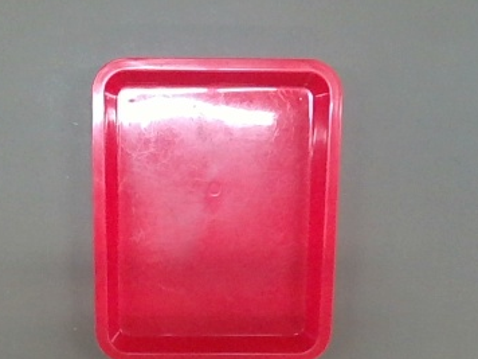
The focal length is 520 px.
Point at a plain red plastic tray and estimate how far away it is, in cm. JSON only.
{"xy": [218, 148], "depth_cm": 58.3}
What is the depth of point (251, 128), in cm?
58.0
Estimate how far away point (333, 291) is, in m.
0.575
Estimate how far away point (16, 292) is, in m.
0.606
